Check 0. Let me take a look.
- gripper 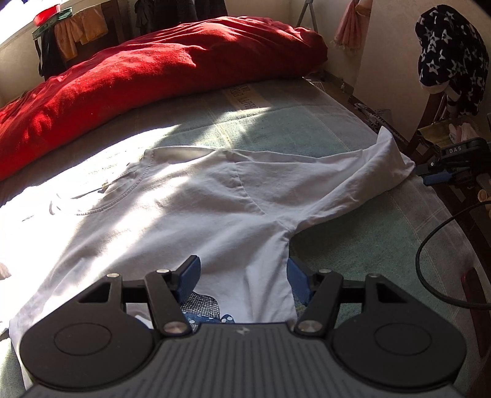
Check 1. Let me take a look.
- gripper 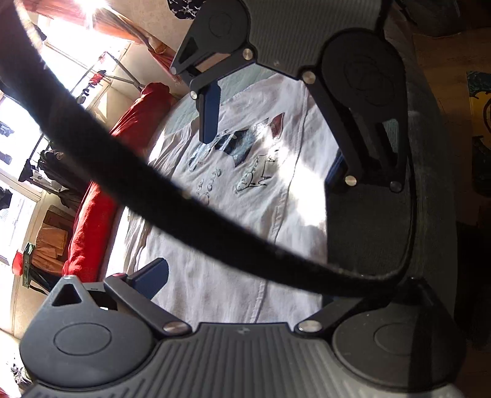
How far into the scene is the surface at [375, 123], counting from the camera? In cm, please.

9 centimeters

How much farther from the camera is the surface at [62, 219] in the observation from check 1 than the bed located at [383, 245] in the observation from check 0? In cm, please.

113 centimeters

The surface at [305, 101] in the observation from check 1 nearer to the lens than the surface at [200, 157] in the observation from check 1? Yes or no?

Yes

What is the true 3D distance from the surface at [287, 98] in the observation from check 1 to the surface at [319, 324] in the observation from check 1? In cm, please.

26 centimeters

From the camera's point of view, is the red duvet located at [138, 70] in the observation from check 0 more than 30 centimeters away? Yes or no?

Yes

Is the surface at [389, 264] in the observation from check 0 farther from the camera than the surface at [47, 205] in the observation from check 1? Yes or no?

No

